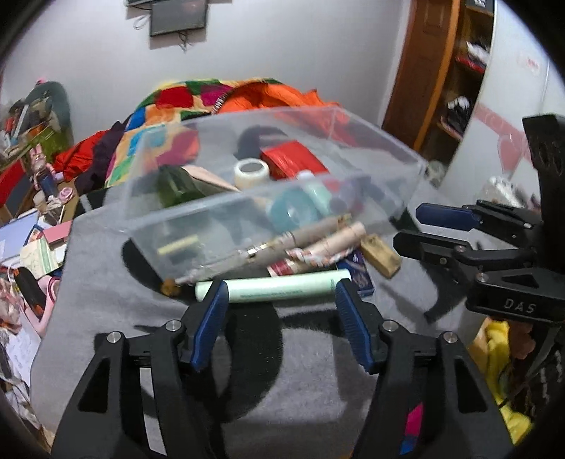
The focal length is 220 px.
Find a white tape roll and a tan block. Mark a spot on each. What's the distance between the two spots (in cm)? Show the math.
White tape roll: at (251, 169), depth ≈ 23.0 cm
Tan block: at (380, 252), depth ≈ 17.5 cm
Difference across the image ≈ 14.6 cm
Depth difference = 23.0 - 17.5 = 5.5 cm
Distance = √(difference across the image² + depth difference²) = √(14.6² + 5.5²) = 15.6 cm
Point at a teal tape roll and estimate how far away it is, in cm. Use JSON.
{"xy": [293, 212], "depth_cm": 14.7}
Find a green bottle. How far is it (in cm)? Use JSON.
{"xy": [175, 183], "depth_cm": 17.5}
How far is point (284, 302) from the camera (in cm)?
14.9
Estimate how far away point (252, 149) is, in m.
0.263
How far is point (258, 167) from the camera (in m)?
0.230
